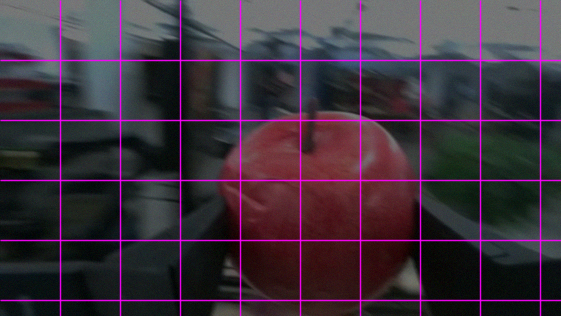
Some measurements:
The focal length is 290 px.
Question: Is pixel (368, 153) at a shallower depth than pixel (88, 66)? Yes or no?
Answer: Yes

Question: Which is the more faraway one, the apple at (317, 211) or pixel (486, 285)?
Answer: The apple at (317, 211)

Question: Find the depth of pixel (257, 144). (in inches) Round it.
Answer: 4 inches

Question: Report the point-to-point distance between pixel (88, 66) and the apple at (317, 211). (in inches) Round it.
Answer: 163 inches

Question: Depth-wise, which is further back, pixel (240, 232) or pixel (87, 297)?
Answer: Pixel (240, 232)

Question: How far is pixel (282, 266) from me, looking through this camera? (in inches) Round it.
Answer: 3 inches

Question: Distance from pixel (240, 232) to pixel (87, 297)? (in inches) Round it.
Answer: 2 inches

